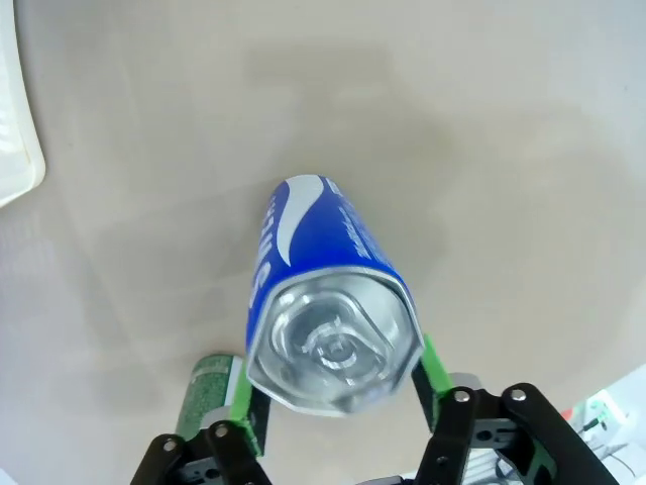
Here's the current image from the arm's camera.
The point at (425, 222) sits 227 millimeters from the camera.
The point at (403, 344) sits 96 millimeters from the camera.
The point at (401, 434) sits 298 millimeters from the camera.
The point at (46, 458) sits 258 millimeters from the camera.
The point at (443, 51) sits 189 millimeters from the camera.
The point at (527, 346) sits 284 millimeters from the camera.
